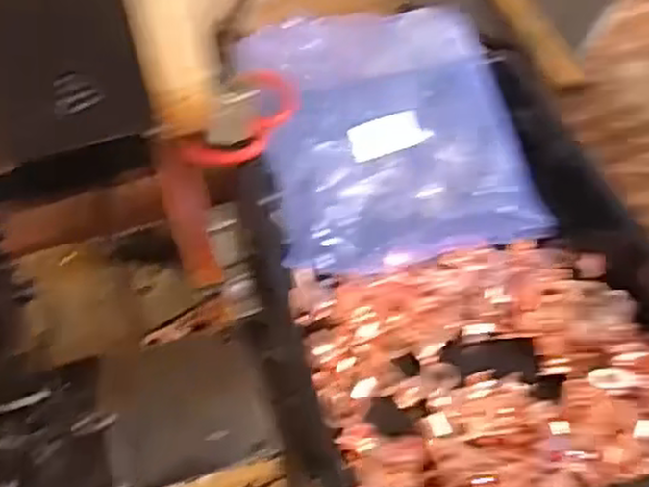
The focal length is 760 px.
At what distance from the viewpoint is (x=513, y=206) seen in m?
0.542

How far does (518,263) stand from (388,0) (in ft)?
1.281

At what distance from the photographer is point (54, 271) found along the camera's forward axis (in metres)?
0.530

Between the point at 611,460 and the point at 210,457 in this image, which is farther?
the point at 611,460

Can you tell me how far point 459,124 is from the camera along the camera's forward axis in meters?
0.563

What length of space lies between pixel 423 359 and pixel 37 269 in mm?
273

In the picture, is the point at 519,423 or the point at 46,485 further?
the point at 519,423

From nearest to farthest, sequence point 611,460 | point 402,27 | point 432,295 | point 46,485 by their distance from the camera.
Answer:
point 46,485 < point 611,460 < point 432,295 < point 402,27

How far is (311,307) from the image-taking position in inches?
20.86

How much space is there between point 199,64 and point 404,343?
322 millimetres

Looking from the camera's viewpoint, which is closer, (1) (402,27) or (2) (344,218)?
(2) (344,218)

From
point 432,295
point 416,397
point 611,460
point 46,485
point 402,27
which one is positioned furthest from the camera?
point 402,27

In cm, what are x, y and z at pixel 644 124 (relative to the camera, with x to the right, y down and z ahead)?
(27.9, -10.3, 65.9)

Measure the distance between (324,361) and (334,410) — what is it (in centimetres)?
3.8

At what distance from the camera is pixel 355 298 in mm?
534

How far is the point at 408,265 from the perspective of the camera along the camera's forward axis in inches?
21.53

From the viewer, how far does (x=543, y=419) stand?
45.7 centimetres

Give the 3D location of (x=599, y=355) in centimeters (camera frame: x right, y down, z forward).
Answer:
(17.3, 7.0, 47.5)

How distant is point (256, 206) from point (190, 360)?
0.178 metres

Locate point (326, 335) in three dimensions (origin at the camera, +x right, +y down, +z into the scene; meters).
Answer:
(0.001, 0.063, 0.516)

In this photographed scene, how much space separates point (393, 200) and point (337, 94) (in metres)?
0.091

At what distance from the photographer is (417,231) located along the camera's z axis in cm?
54.4

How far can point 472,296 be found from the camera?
52.8 centimetres
